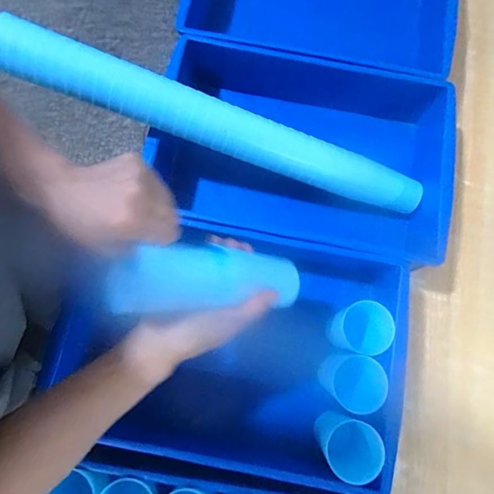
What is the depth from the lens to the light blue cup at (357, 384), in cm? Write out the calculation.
Edge pixels: (319, 382), (388, 382)
Real size across the line of sight ≈ 8.9 cm
Size in pixels = 388 - 319 = 69 px
Focal length ≈ 380 px
Distance = focal length × real size / size in pixels = 380 × 8.9 / 69 = 49.0 cm
